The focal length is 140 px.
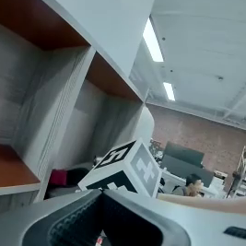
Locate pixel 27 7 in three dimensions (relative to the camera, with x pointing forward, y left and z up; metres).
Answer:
(0.109, 0.107, 0.135)

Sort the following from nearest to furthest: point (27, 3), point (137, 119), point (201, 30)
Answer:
point (27, 3) < point (137, 119) < point (201, 30)

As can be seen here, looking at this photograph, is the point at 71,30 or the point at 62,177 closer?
the point at 71,30

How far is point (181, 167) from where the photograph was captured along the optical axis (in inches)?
89.79

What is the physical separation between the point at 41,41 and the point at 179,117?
211.32 inches

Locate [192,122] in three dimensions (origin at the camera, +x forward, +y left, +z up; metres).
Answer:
(4.874, -2.516, 0.029)

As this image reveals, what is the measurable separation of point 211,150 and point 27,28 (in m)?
5.478

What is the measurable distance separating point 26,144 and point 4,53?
16.3 cm

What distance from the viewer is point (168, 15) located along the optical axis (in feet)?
5.578

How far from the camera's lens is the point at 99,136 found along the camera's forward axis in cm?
44.5

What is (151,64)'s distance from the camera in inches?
127.05

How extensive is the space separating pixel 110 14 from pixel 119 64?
0.173 metres

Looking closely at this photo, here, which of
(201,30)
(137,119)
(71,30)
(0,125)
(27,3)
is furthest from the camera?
(201,30)

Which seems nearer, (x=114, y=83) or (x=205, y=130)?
(x=114, y=83)

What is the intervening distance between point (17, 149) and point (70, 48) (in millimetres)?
199

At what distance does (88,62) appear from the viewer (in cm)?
17.9

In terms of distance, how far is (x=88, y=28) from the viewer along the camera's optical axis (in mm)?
312

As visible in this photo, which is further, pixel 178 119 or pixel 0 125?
pixel 178 119

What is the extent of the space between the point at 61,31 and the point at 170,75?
3749mm

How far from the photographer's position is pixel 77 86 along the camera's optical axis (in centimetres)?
17.5

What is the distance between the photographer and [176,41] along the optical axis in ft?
7.317

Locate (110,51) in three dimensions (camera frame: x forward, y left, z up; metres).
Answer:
(0.414, 0.038, 0.231)

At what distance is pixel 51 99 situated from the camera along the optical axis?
0.187m
